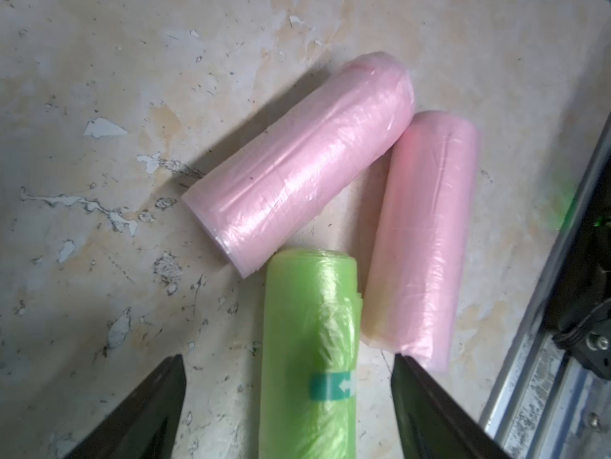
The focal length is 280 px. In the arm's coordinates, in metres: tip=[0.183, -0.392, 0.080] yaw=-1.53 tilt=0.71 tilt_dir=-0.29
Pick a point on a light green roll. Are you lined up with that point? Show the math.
Light green roll: pixel (313, 300)
Going straight down, the gripper lands at: (274, 345)
Gap right in the picture: about 0.017 m
Gap up in the picture: about 0.019 m
Picture right, in the arm's axes = (cos(yaw), sin(yaw)) = (cos(-1.53), sin(-1.53)) = (0.041, -0.999)
Picture up, in the arm's axes = (-sin(yaw), cos(yaw)) = (0.999, 0.041)
Move = gap right * picture right + gap up * picture up = 0.017 * (0.041, -0.999) + 0.019 * (0.999, 0.041) = (0.020, -0.016) m
Target = tip + move = (0.183, -0.392) + (0.020, -0.016) = (0.203, -0.408) m
Distance to move = sqrt(0.020^2 + (-0.016)^2) = 0.026 m
Lined up (within 0.02 m)? 0.026 >= 0.02, so no
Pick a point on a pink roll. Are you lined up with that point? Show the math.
Pink roll: pixel (272, 186)
Going straight down, the gripper lands at: (274, 345)
Gap right in the picture: about -0.004 m
Gap up in the picture: about 0.067 m
Picture right, in the arm's axes = (cos(yaw), sin(yaw)) = (cos(-1.53), sin(-1.53)) = (0.041, -0.999)
Picture up, in the arm's axes = (-sin(yaw), cos(yaw)) = (0.999, 0.041)
Move = gap right * picture right + gap up * picture up = -0.004 * (0.041, -0.999) + 0.067 * (0.999, 0.041) = (0.067, 0.007) m
Target = tip + move = (0.183, -0.392) + (0.067, 0.007) = (0.250, -0.385) m
Distance to move = sqrt(0.067^2 + 0.007^2) = 0.067 m
Lined up (within 0.02 m)? 0.067 >= 0.02, so no
